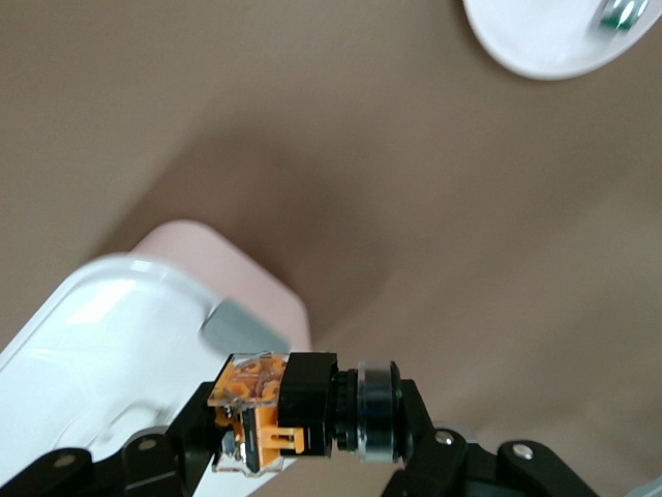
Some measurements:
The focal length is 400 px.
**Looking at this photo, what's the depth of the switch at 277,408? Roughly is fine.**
132 mm from the camera.

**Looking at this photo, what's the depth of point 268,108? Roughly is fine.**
363 mm from the camera.

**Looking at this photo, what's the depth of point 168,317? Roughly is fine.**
271 mm from the camera.

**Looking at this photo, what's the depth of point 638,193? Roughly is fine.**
418 mm from the camera.

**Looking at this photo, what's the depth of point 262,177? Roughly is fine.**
392 mm from the camera.

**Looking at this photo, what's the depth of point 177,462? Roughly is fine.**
112 mm from the camera.

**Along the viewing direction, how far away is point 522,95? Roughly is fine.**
I'd say 368 mm.

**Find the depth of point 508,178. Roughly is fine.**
It's about 404 mm away.

